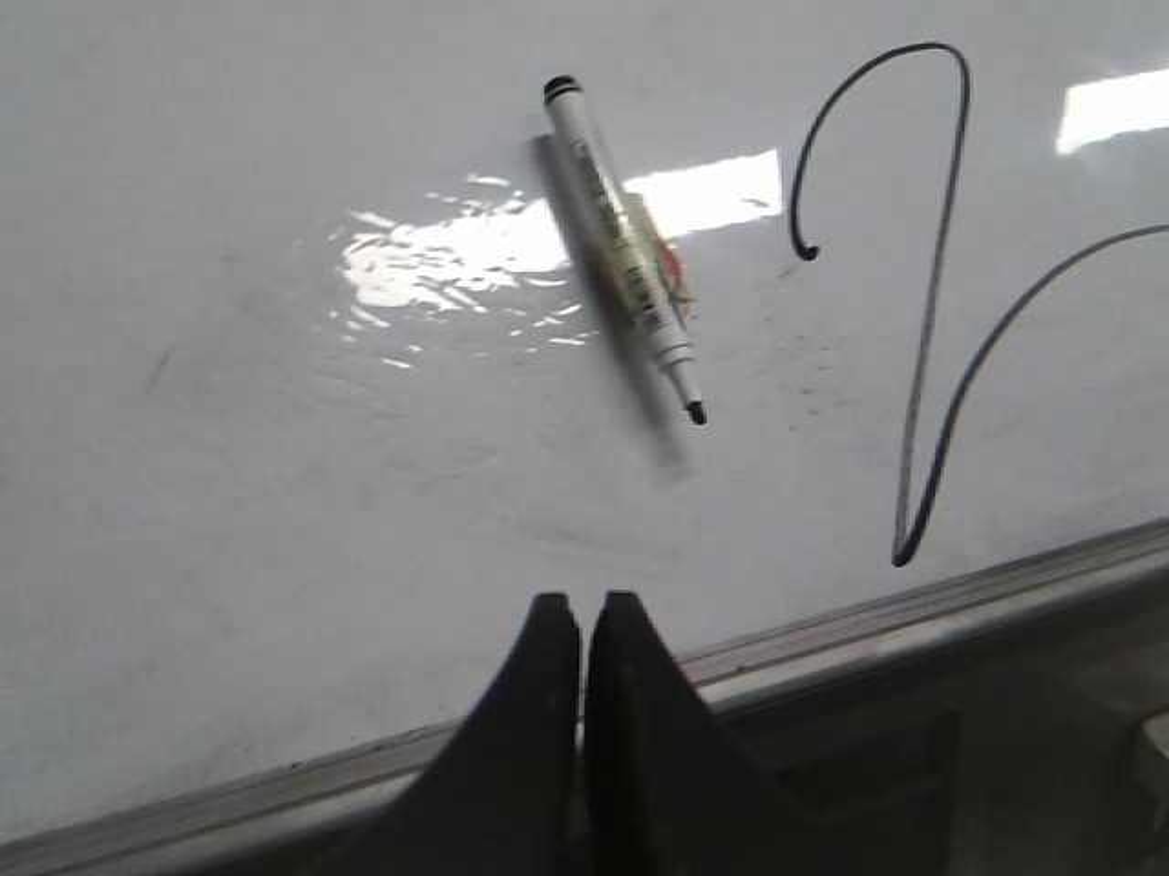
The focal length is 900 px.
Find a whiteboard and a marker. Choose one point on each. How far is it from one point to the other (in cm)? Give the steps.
Whiteboard: pixel (326, 418), depth ~ 27.2 cm
Marker: pixel (631, 245), depth ~ 29.4 cm
Gap across the image ~ 10.9 cm
Depth gap = 29.4 - 27.2 = 2.2 cm
Distance = sqrt(gap across the image**2 + depth gap**2) = sqrt(10.9**2 + 2.2**2) = 11.1 cm
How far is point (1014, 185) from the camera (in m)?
0.36
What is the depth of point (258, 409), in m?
0.27
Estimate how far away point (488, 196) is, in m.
0.31
